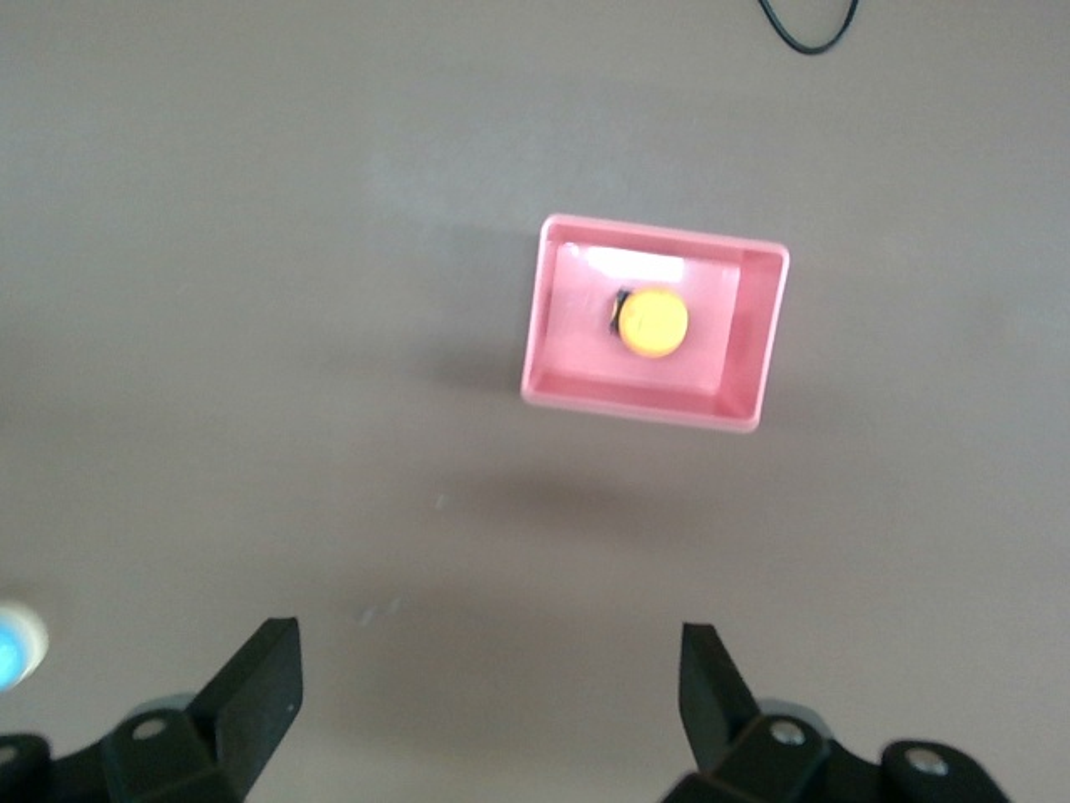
### Would the centre of the photo get closer to the pink box @ (708, 383) if the pink box @ (708, 383) were nudged slightly leftward?
yes

### Would the centre of the photo get closer to the pink box @ (708, 383) if the pink box @ (708, 383) were nudged slightly rightward?
no

